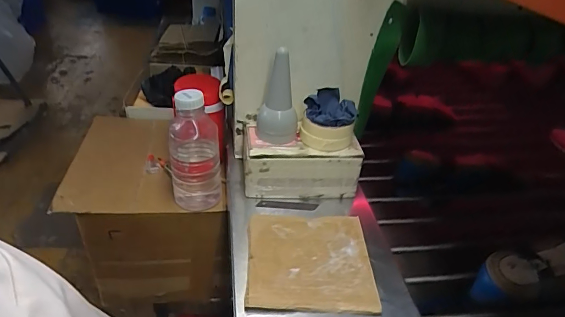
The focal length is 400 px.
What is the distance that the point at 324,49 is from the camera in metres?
0.722

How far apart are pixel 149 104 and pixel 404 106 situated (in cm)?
65.7

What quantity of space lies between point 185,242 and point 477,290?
538mm

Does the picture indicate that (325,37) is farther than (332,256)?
Yes

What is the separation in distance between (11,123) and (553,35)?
8.644 feet

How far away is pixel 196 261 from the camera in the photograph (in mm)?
861

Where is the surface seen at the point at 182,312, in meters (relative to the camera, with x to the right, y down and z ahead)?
(-0.245, 0.380, 0.982)

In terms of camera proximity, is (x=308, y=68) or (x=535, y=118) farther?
(x=535, y=118)

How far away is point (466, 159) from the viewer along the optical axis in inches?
30.98

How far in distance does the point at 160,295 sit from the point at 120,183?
289 mm

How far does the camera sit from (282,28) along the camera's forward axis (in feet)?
2.169

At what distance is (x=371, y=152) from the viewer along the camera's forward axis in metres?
0.916

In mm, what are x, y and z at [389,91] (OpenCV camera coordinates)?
(335, -209, 1252)

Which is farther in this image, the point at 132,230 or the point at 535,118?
the point at 535,118

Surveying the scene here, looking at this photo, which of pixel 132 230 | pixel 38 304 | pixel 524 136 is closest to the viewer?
pixel 38 304

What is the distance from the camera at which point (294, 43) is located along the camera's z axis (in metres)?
0.708

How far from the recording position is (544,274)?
22.60 inches

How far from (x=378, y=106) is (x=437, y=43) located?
365 mm

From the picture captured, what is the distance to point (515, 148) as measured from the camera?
1.072 m

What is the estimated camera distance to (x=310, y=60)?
73.4 cm

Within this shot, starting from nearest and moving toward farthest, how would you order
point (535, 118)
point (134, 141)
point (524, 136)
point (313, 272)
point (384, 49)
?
point (313, 272) → point (384, 49) → point (134, 141) → point (524, 136) → point (535, 118)

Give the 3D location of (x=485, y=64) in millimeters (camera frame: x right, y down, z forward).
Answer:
(624, -291, 1233)

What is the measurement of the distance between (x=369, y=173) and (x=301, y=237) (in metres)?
0.298
